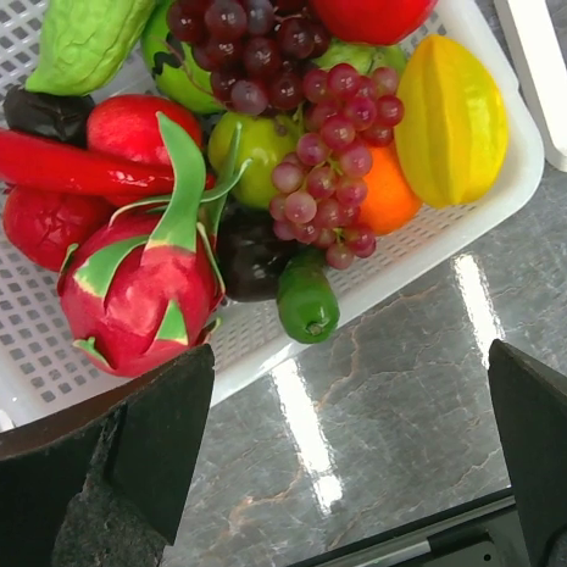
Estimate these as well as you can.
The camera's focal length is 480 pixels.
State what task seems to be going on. The gripper seems to be positioned to pick up or sort artificial-looking produce in a container.
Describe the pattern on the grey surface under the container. Marble-like veining
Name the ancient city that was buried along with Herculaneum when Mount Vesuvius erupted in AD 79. Pompeii
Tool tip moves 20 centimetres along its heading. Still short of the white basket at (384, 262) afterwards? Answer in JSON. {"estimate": false}
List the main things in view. White basket, assorted fruits and vegetables, dark gripper fingers, grey marbled surface
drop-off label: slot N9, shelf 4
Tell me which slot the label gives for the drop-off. The label gives slot N9.
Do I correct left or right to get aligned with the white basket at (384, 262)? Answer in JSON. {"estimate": "right"}
